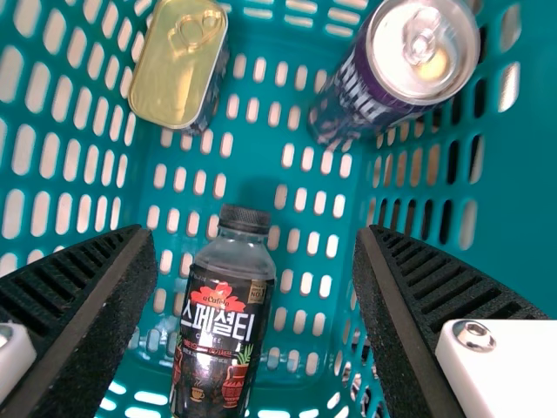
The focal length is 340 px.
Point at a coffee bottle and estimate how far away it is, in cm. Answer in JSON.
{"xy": [222, 326], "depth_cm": 23.5}
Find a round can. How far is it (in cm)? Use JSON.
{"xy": [396, 70], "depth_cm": 15.6}
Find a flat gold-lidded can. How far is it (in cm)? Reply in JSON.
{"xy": [178, 65], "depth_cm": 25.0}
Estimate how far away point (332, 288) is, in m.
0.31
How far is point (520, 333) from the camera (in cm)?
6.5
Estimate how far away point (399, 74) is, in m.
0.16
